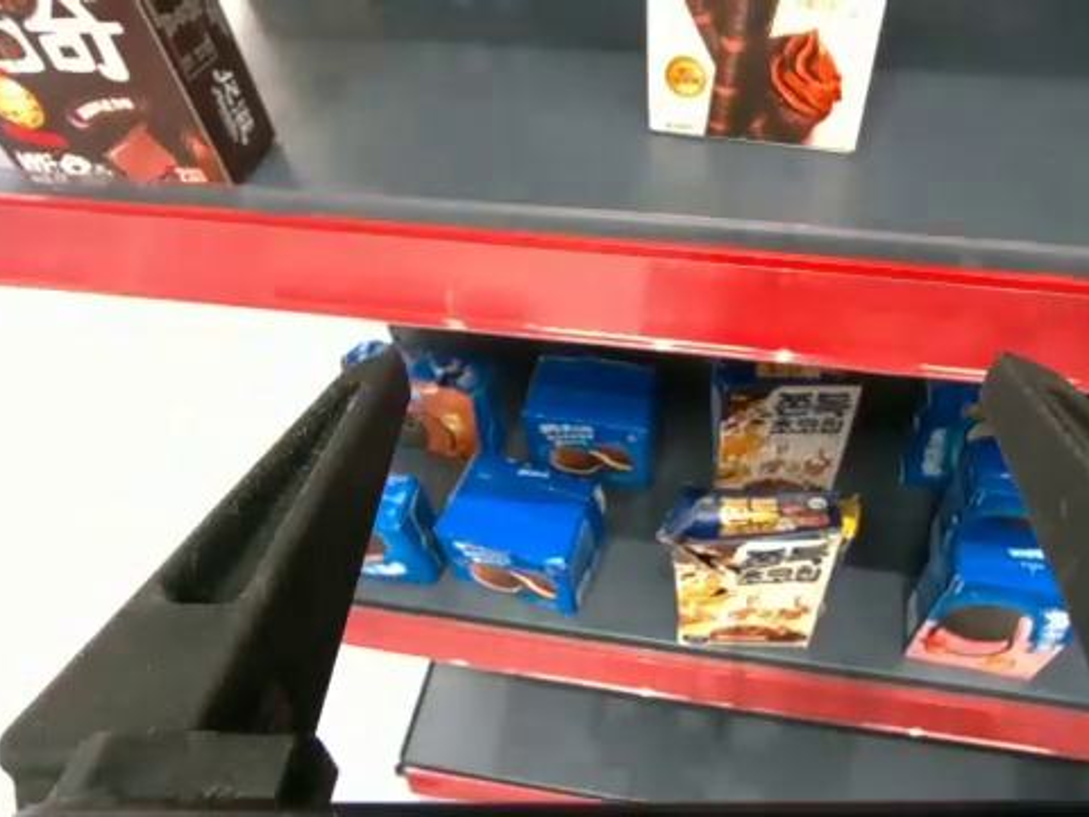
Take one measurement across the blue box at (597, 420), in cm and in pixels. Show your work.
Real size: about 10.3 cm
Opposite edges: (524, 414), (653, 425)
Size in the image = sqrt((653 - 524)^2 + (425 - 414)^2) = 129 px
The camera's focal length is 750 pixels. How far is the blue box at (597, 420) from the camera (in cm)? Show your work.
Depth = focal length * real size / size in the image = 750 * 10.3 / 129 = 59.9 cm
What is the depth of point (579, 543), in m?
0.552
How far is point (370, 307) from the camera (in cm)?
26.9
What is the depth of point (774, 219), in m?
0.241
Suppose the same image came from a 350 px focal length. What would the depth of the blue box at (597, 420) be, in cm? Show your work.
Depth = focal length * real size / size in the image = 350 * 10.3 / 129 = 27.9 cm
